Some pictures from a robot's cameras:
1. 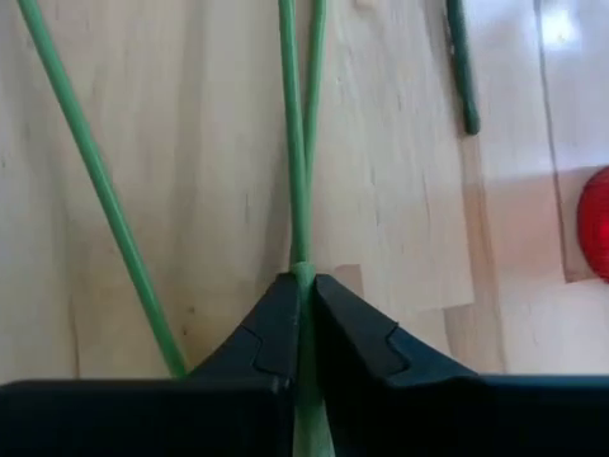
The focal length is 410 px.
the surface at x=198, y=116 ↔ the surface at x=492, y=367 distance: 135 mm
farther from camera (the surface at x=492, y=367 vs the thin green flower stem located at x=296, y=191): The surface at x=492, y=367
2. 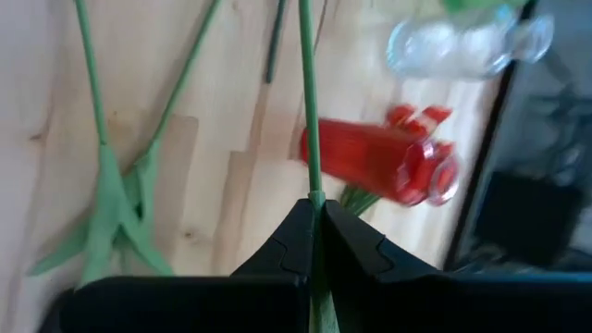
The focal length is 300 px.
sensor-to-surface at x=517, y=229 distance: 2233 mm
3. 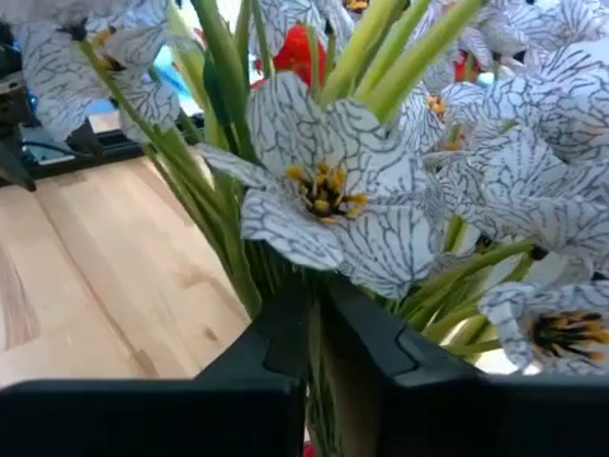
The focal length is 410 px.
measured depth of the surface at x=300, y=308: 82 mm
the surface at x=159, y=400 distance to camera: 33 mm
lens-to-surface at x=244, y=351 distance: 65 mm
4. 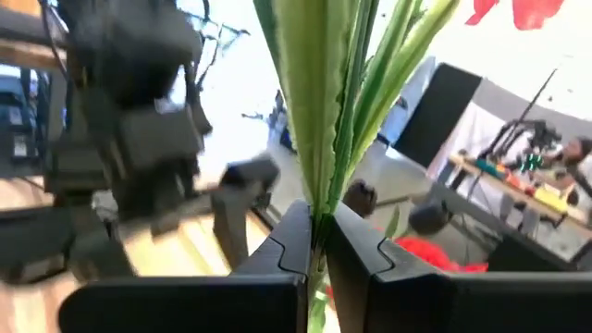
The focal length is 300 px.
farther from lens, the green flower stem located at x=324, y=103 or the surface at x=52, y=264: The surface at x=52, y=264
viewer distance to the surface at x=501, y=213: 2736 mm
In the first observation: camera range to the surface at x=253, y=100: 127 mm
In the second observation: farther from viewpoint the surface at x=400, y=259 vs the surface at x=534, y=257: The surface at x=534, y=257
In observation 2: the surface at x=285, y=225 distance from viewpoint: 82 mm
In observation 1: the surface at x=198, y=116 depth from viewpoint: 121 mm
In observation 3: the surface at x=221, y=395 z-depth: 34 mm
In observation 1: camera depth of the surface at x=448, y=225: 151 mm
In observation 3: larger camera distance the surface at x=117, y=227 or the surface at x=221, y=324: The surface at x=117, y=227
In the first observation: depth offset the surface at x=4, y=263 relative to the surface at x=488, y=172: -55 mm
